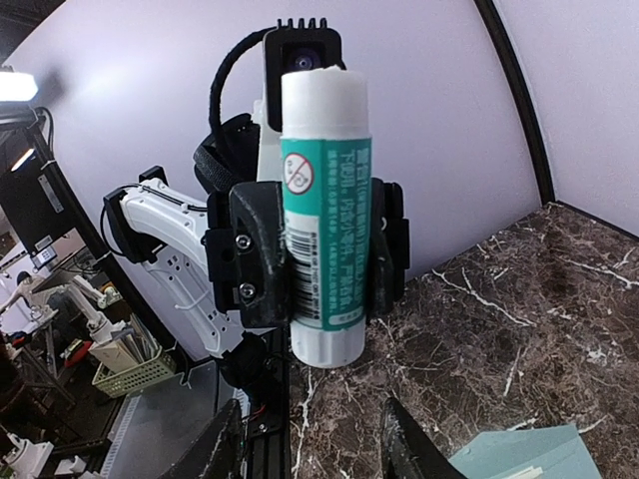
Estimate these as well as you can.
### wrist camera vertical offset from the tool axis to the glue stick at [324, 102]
0.084 metres up

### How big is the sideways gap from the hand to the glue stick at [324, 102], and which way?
0.003 metres right

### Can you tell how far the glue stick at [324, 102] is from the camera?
0.074 metres

